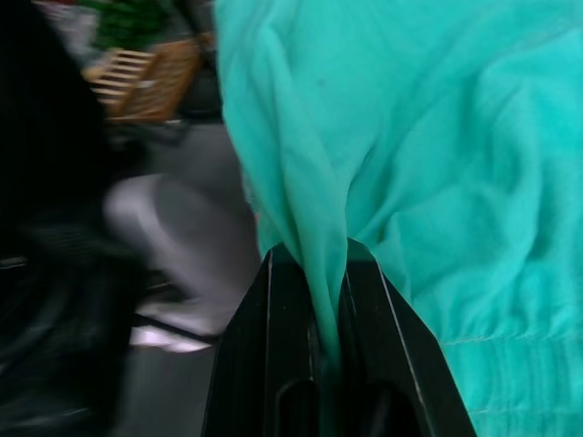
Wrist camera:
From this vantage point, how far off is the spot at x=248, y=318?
6.5 centimetres
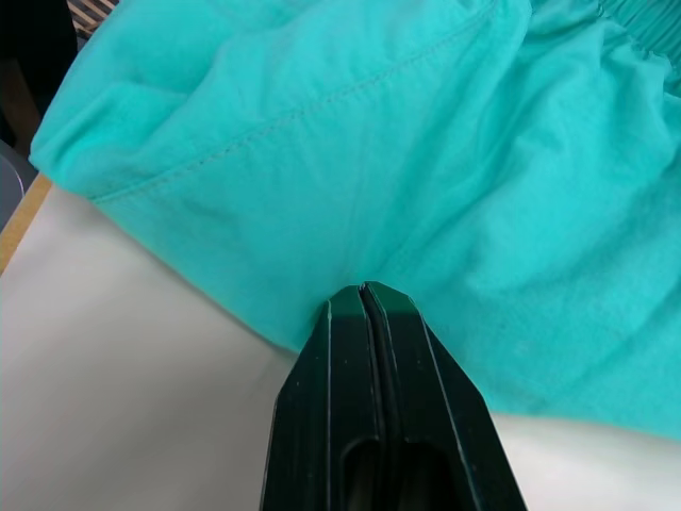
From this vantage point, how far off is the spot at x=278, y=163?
8.8 centimetres
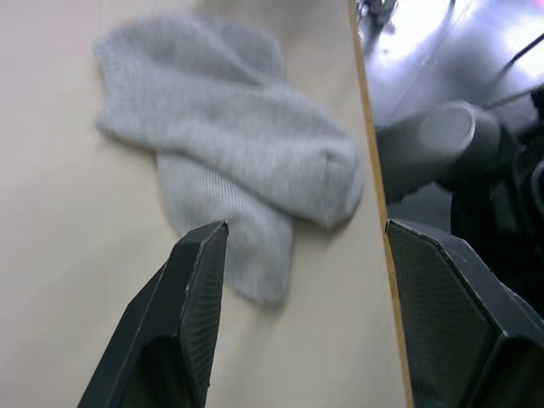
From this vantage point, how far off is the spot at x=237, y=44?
23.2 centimetres
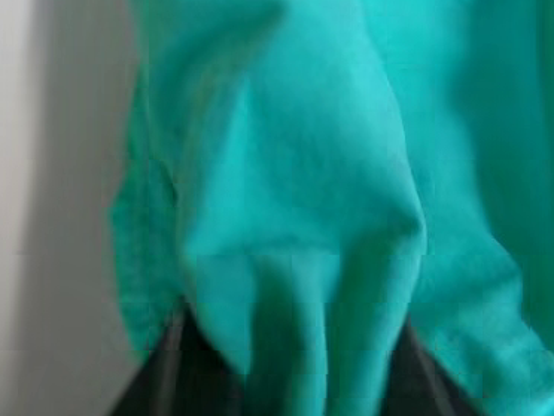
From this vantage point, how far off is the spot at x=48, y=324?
9.5 centimetres
